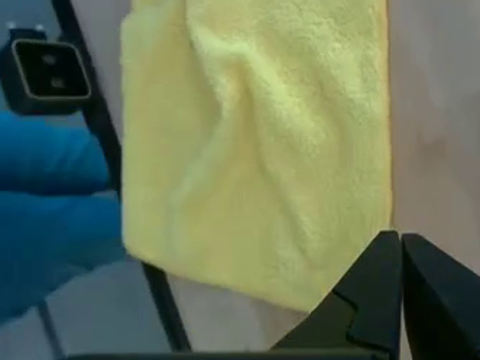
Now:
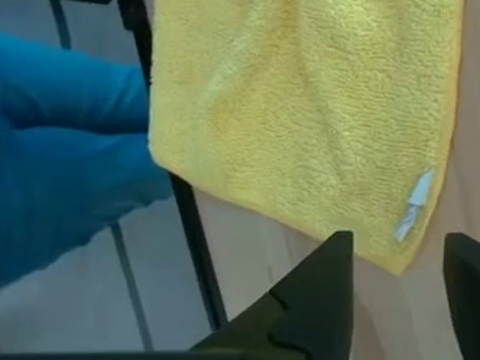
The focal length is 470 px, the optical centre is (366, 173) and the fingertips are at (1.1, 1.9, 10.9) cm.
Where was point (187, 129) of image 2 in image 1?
[160, 221]
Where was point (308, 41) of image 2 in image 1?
[267, 147]
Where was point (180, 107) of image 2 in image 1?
[151, 203]
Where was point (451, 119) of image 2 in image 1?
[389, 203]
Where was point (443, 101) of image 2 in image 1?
[381, 190]
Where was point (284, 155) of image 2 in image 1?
[251, 239]
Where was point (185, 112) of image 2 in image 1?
[157, 207]
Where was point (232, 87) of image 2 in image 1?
[201, 185]
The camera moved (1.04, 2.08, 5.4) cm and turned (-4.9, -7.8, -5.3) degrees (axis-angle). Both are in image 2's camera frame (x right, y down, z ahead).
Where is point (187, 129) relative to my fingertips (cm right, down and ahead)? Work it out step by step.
Match in image 1: (160, 221)
Lens distortion: small
Corrected for the turn = (160, 221) rotated by (4.9, 7.8, 5.3) degrees = (231, 164)
Disparity in x = 231 - 187 = 44 px
Pixels from centre = 231 - 366 = -135 px
Depth = (focal length × move right - pixels from centre × move ahead) / disparity = (470 × 1.04 - (-135) × 5.4) / 44 = (488.8 - (-729)) / 44 = 1217.8 / 44 = 27.7 cm
Right of the camera = (x - centre x) × depth / focal length = (187 - 366) × 27.7 / 470 = -10.5 cm
Down from the camera = (y - centre y) × depth / focal length = (129 - 173) × 27.7 / 470 = -2.6 cm
Offset = (right, down, depth) - fingertips = (-10.5, -2.6, 27.7) - (1.1, 1.9, 10.9) = (-11.6, -4.5, 16.8) cm
Would closing now pinch that exact spot? no
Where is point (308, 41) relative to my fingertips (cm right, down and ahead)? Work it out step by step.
Match in image 1: (267, 147)
Lens distortion: small
Corrected for the turn = (267, 147) rotated by (4.9, 7.8, 5.3) degrees = (336, 101)
Disparity in y = 101 - 41 = 60 px
Pixels from centre = 101 - 173 = -72 px
Depth = (focal length × move down - pixels from centre × move ahead) / disparity = (470 × 2.08 - (-72) × 5.4) / 60 = (977.6 - (-388.8)) / 60 = 1366.4 / 60 = 22.8 cm
Right of the camera = (x - centre x) × depth / focal length = (308 - 366) × 22.8 / 470 = -2.8 cm
Down from the camera = (y - centre y) × depth / focal length = (41 - 173) × 22.8 / 470 = -6.4 cm
Offset = (right, down, depth) - fingertips = (-2.8, -6.4, 22.8) - (1.1, 1.9, 10.9) = (-3.9, -8.3, 11.9) cm
Would closing now pinch that exact spot? no
